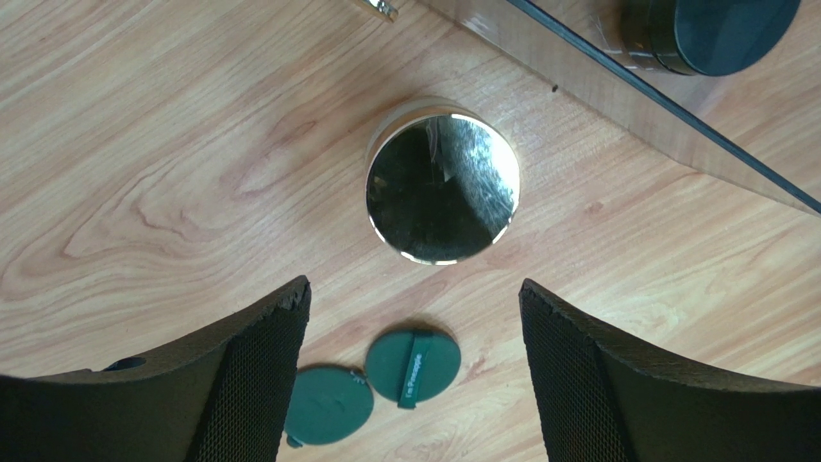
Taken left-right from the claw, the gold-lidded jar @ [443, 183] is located 0.01m to the right.
